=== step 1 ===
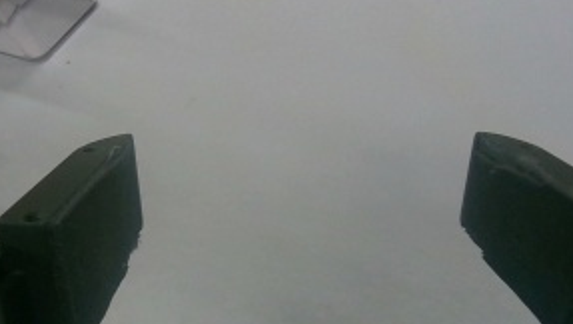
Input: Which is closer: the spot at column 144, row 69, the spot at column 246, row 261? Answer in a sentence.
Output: Of the spot at column 144, row 69 and the spot at column 246, row 261, nearest the camera position is the spot at column 246, row 261.
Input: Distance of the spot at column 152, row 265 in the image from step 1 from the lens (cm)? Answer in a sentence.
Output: The estimated depth of the spot at column 152, row 265 in the image from step 1 from the camera is 16.5 centimeters.
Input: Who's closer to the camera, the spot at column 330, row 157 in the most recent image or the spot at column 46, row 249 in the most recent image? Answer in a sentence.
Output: Of the spot at column 330, row 157 in the most recent image and the spot at column 46, row 249 in the most recent image, the one in front from the camera's view is the spot at column 46, row 249 in the most recent image.
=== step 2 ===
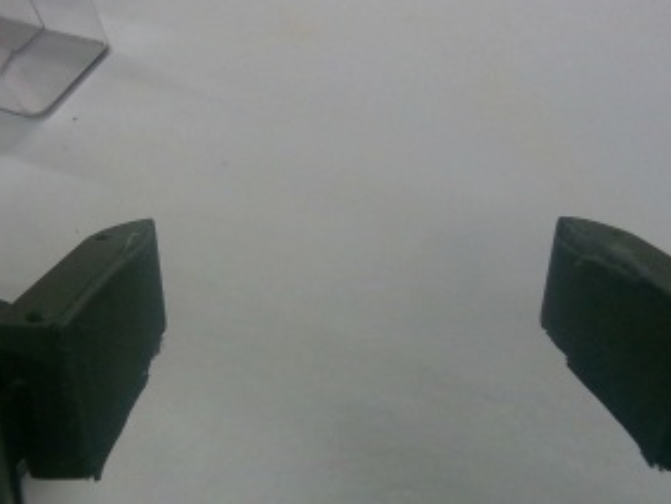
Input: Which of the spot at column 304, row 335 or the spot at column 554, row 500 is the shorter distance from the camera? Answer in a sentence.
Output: Between the spot at column 554, row 500 and the spot at column 304, row 335, the nearer to the camera turns out to be the spot at column 554, row 500.
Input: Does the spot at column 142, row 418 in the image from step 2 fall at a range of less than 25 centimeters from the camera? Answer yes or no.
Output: Yes
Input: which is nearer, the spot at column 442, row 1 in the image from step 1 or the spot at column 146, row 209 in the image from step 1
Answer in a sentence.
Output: Of the spot at column 442, row 1 in the image from step 1 and the spot at column 146, row 209 in the image from step 1, the one in front from the camera's view is the spot at column 146, row 209 in the image from step 1.
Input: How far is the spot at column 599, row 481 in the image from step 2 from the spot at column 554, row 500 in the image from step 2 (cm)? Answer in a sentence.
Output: As the crow flies, the spot at column 599, row 481 in the image from step 2 to the spot at column 554, row 500 in the image from step 2 is 1.4 centimeters.
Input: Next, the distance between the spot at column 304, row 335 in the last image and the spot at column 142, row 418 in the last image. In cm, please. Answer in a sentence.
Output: distance from the spot at column 304, row 335 in the last image to the spot at column 142, row 418 in the last image is roughly 5.5 centimeters
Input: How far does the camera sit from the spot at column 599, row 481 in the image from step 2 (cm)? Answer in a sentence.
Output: The distance from the camera to the spot at column 599, row 481 in the image from step 2 is 14.3 centimeters.
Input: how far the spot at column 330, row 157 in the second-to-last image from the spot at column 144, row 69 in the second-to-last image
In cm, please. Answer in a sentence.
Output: The distance of the spot at column 330, row 157 in the second-to-last image from the spot at column 144, row 69 in the second-to-last image is about 10.9 centimeters.
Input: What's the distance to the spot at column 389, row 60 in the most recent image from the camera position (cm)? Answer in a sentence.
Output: The camera sees the spot at column 389, row 60 in the most recent image at a depth of 24.5 centimeters.
